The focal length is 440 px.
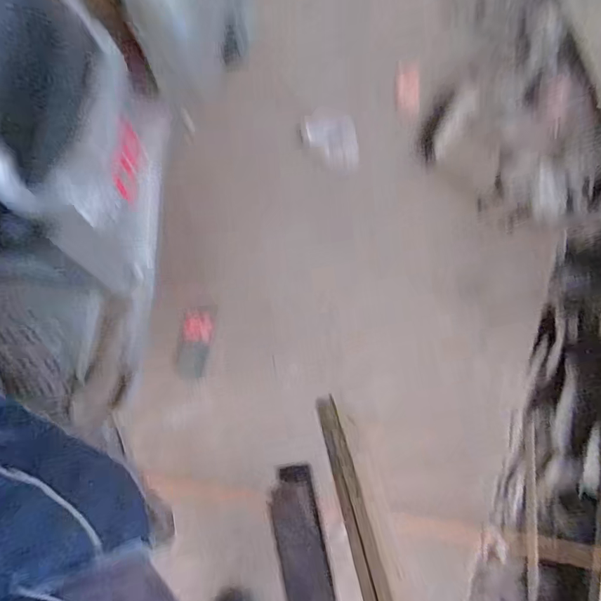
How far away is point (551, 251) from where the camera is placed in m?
1.14

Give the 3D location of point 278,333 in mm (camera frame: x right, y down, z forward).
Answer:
(-54, 82, 1083)

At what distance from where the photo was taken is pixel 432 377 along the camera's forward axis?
42.37 inches

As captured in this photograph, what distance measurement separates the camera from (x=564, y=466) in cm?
102.7

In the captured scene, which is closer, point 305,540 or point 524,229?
point 305,540

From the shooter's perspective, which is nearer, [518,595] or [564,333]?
[518,595]

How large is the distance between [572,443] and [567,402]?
9.5 cm

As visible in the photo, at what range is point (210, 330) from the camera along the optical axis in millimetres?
1093

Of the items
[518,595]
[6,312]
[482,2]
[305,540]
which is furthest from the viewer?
[482,2]

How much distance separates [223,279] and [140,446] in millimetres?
438

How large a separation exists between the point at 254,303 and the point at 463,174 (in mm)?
660

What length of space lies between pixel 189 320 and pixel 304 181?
1.558 feet

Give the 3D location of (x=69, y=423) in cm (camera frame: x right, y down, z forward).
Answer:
(-42.7, 22.7, 81.2)

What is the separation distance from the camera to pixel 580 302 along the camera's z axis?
46.09 inches

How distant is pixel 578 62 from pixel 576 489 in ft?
3.76

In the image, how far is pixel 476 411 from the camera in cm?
106.3

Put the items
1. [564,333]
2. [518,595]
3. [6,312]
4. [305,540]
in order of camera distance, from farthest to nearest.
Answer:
[564,333] > [518,595] > [6,312] > [305,540]

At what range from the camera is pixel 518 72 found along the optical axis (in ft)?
4.37

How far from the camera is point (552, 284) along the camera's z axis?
1.16 metres

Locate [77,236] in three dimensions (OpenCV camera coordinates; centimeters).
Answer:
(-35.0, -10.1, 69.2)

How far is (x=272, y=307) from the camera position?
1.09m

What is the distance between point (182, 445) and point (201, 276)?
1.337 feet

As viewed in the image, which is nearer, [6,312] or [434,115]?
[6,312]
